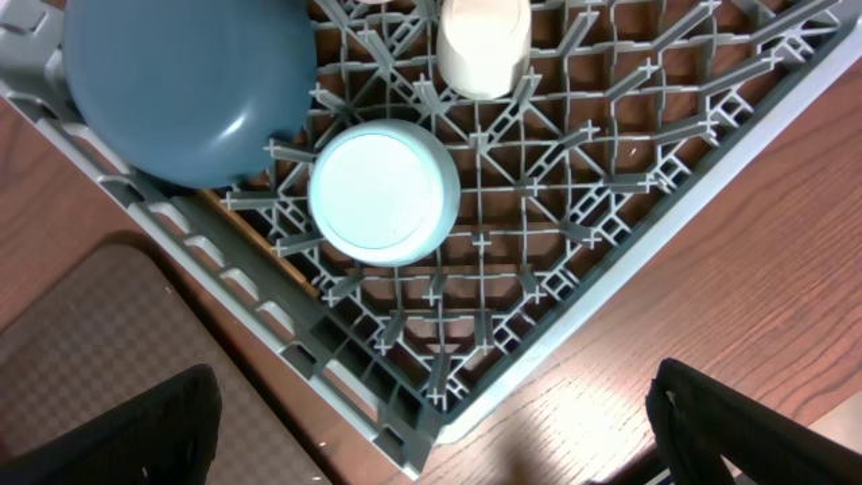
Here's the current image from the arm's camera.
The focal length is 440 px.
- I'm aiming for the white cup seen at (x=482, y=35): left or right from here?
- right
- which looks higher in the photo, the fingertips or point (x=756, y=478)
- the fingertips
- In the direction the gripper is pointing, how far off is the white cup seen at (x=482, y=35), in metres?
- 0.239 m
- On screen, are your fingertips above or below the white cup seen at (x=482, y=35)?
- below
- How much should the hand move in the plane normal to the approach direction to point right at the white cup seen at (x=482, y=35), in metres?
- right by 0.034 m, up by 0.075 m
